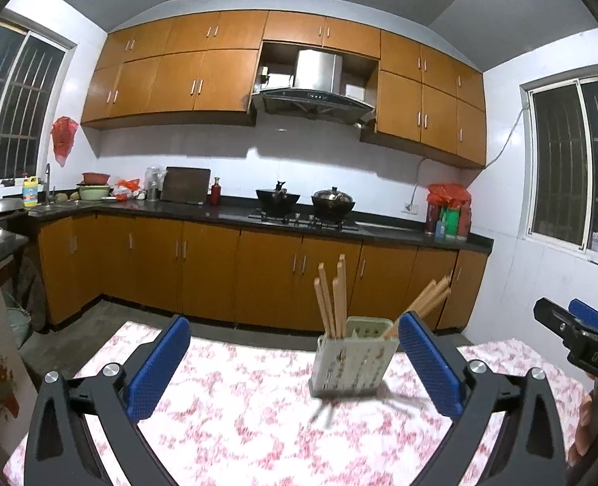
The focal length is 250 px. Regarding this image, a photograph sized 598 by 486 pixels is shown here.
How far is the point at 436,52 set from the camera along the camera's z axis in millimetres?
1451

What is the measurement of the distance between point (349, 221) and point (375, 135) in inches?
28.09

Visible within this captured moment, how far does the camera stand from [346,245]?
60.40 inches

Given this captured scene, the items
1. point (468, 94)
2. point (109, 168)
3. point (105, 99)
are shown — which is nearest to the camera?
point (105, 99)

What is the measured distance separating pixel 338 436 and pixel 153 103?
2.105m

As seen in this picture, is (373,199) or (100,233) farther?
(373,199)

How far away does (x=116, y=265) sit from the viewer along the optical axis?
1.467 meters

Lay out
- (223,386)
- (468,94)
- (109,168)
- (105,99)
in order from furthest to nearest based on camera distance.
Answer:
1. (109,168)
2. (468,94)
3. (105,99)
4. (223,386)

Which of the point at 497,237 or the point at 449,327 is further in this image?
the point at 449,327

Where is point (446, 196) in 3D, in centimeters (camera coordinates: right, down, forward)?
(127.1, -40.1, 187.0)

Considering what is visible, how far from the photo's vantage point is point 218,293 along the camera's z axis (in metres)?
1.553

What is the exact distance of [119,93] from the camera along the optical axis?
4.521 feet

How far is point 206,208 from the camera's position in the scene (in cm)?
175.7

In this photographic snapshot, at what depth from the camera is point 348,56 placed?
1.516m

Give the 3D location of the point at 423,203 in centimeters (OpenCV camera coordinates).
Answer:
(114.6, -36.5, 208.5)

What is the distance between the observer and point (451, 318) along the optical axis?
171.6 centimetres

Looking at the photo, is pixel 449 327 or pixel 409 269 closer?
pixel 409 269

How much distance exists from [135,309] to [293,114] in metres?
1.957

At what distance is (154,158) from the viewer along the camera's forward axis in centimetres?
186.5

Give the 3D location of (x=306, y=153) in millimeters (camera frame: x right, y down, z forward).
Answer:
(64, -721, 1949)

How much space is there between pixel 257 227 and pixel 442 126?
1.615 m

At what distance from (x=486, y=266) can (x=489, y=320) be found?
0.440 meters

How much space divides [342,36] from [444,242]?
1.744m
